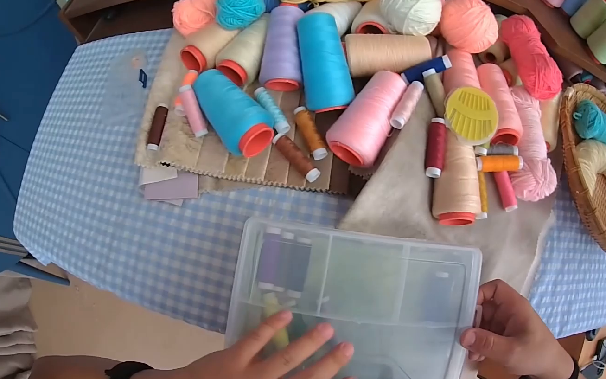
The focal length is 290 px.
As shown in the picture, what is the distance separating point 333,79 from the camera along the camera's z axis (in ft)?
0.935

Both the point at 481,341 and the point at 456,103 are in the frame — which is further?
the point at 456,103

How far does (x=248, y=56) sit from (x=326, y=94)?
10.5 centimetres

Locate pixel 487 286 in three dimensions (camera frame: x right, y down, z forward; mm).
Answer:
(187, 101, 235)

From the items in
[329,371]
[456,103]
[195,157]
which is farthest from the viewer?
[195,157]

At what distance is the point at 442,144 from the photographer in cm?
26.7

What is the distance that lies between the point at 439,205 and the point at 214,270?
24.9 centimetres

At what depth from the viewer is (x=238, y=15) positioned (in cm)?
29.0

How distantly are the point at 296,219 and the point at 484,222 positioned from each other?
0.700ft

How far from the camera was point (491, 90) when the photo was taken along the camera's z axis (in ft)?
0.898

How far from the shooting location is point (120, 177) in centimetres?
33.3

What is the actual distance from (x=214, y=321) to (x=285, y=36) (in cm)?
33.4

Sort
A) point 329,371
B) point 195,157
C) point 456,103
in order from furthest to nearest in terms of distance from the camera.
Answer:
point 195,157 → point 456,103 → point 329,371

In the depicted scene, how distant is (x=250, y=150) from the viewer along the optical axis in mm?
288

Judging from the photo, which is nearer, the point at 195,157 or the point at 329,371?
the point at 329,371

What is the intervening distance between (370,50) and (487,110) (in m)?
0.148

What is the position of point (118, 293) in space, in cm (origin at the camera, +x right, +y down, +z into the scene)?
(-23.7, 13.5, 29.5)

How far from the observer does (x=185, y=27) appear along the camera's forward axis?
316 mm

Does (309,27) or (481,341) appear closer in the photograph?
(481,341)

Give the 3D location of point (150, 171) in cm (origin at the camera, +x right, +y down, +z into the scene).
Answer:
(-18.4, -2.0, 31.0)

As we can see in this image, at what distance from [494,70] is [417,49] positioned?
0.112 m

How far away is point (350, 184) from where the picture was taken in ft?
1.002

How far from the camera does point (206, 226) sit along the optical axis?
311 mm
